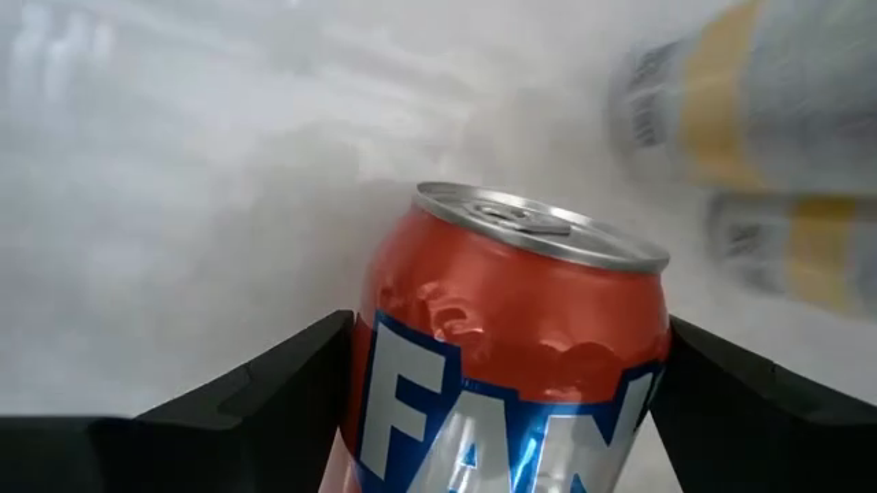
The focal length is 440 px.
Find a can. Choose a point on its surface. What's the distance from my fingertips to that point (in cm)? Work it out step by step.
Where the fingertips would meet: pixel (483, 328), depth ~ 11.0 cm
Can: pixel (513, 334), depth ~ 6.8 cm
Ahead = object depth - fingertip depth = 6.8 - 11.0 = -4.2 cm
Right of the fingertips ~ 0.1 cm
Down from the fingertips ~ -0.6 cm
Total distance = sqrt(ahead**2 + right**2 + down**2) = sqrt((-4.2)**2 + 0.1**2 + (-0.6)**2) = 4.2 cm
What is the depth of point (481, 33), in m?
0.13
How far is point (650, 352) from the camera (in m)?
0.08
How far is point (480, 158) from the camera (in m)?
0.14
